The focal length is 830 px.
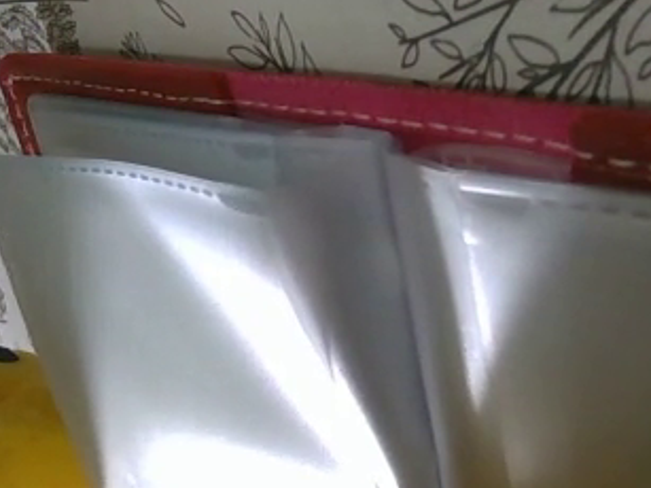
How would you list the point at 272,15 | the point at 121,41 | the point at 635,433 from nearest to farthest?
1. the point at 635,433
2. the point at 272,15
3. the point at 121,41

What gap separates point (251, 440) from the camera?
9.9cm

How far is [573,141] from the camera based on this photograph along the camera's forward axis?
0.058 m

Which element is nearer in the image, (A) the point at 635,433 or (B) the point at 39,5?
(A) the point at 635,433

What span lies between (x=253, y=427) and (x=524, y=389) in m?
0.041

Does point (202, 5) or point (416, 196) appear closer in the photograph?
point (416, 196)

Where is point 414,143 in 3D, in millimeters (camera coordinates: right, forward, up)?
(8, 70, 8)

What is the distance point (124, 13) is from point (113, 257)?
1.20 inches

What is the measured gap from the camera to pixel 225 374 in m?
0.097

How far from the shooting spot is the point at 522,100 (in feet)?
0.202

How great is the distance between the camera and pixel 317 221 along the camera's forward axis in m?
0.077

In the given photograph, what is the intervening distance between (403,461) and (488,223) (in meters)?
0.029

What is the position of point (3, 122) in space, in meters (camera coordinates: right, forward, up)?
(-0.059, 0.158, 0.022)

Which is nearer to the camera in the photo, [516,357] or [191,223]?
[516,357]

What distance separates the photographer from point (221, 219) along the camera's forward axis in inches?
3.35

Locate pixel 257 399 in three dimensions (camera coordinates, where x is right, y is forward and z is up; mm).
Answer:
(-8, 95, -18)

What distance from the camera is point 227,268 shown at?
8.8 centimetres

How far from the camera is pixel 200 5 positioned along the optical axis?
92 millimetres

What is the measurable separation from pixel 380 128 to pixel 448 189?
0.036ft

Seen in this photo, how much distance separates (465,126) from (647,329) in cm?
2.1

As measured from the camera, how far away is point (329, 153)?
0.075 metres

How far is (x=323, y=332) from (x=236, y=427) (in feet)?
0.086

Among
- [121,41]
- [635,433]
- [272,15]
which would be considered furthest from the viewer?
[121,41]
